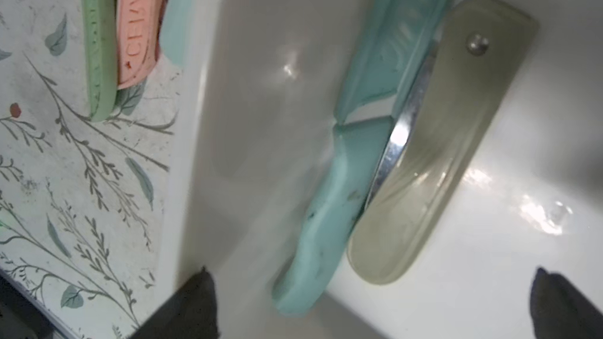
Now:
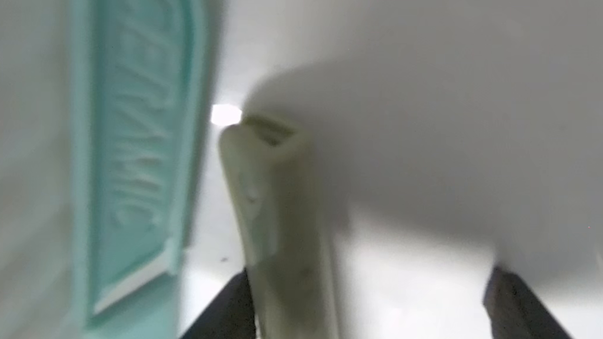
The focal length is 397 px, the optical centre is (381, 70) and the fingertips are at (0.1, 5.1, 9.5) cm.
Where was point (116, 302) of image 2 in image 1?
[358, 121]
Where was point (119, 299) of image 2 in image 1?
[360, 120]
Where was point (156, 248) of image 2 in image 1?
[392, 89]
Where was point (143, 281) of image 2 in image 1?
[375, 116]
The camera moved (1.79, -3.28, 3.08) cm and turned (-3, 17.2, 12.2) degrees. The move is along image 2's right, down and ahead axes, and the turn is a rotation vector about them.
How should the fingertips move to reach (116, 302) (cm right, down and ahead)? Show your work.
Match in image 1: (358, 121)
Lens distortion: small
With the camera's turn undone = (358, 121) rotated by (3, -17.2, -12.2) degrees = (244, 120)
Disparity in y = 120 − 302 = -182 px
Pixels from centre = 120 − 70 = 50 px
Depth = (focal length × move down − pixels from centre × move ahead) / disparity = (397 × (-3.28) − 50 × 3.08) / (-182) = (-1302.16 − 154) / (-182) = -1456.16 / (-182) = 8.0 cm
Right of the camera ≈ -5.3 cm
Down from the camera ≈ 4.3 cm
From the fingertips = (right, down, depth) − fingertips = (-5.3, 4.3, 8.0) − (0.1, 5.1, 9.5) = (-5.4, -0.8, -1.5) cm
Between the fingers? no
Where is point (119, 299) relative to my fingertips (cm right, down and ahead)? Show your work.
Match in image 1: (360, 120)
Lens distortion: small
With the camera's turn undone = (360, 120) rotated by (3, -17.2, -12.2) degrees = (246, 118)
Disparity in y = 118 − 299 = -181 px
Pixels from centre = 118 − 70 = 48 px
Depth = (focal length × move down − pixels from centre × move ahead) / disparity = (397 × (-3.28) − 48 × 3.08) / (-181) = (-1302.16 − 147.84) / (-181) = -1450 / (-181) = 8.0 cm
Right of the camera ≈ -5.3 cm
Down from the camera ≈ 4.3 cm
From the fingertips = (right, down, depth) − fingertips = (-5.3, 4.3, 8.0) − (0.1, 5.1, 9.5) = (-5.4, -0.8, -1.5) cm
Between the fingers? no
